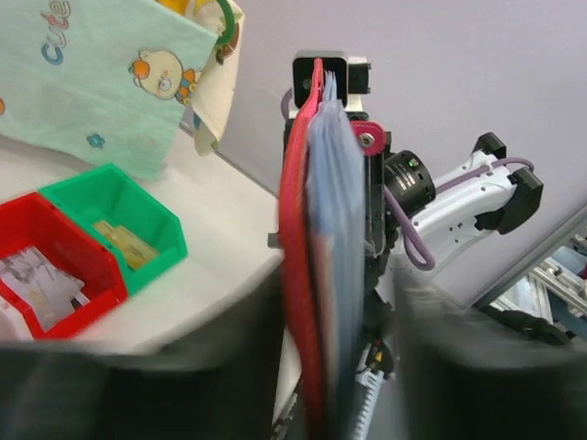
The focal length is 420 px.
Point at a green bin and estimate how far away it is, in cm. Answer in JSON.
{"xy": [98, 196], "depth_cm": 64.7}
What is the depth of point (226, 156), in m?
0.953
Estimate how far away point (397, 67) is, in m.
0.819
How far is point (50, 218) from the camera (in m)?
0.537
